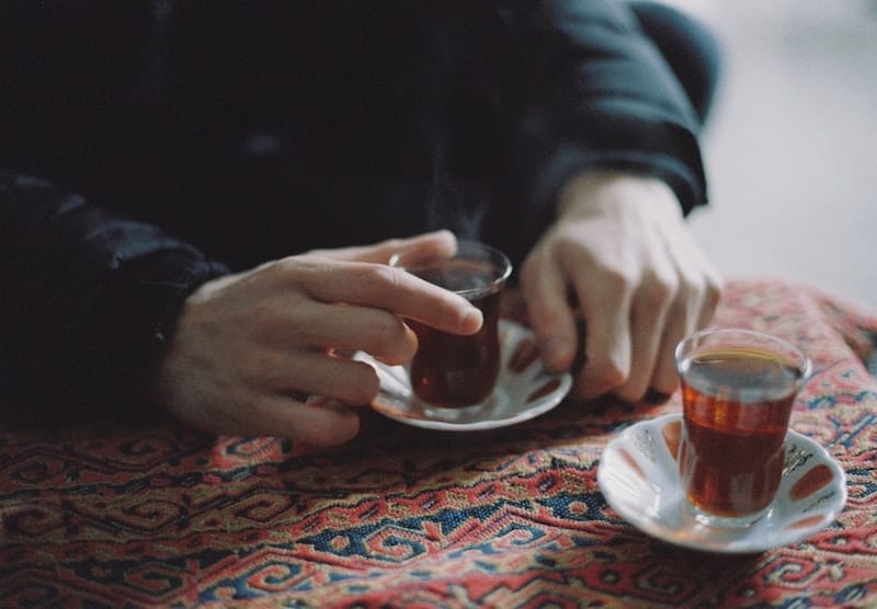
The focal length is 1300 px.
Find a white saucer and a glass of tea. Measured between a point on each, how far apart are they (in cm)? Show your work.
White saucer: at (669, 510), depth ≈ 57.4 cm
Glass of tea: at (735, 421), depth ≈ 56.2 cm
Offset in the image plane ≈ 4.9 cm
Depth offset = 57.4 - 56.2 = 1.2 cm
Distance = √(offset in the image plane² + depth offset²) = √(4.9² + 1.2²) = 5.0 cm
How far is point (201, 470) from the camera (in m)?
0.638
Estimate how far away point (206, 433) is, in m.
0.668
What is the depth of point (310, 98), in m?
0.850
